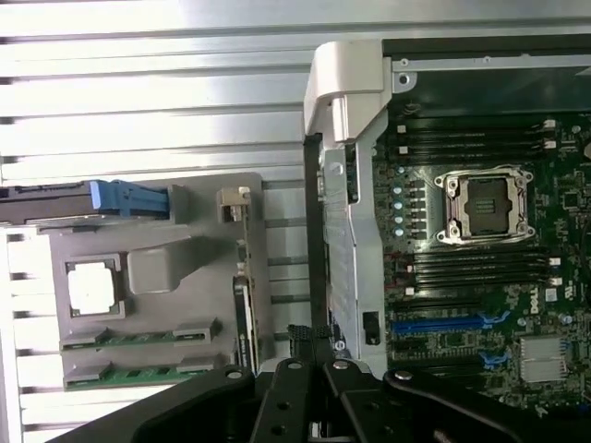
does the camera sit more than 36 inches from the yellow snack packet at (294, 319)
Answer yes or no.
This photo doesn't show any yellow snack packet.
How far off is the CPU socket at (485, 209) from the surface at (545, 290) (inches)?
I get 4.2 inches.
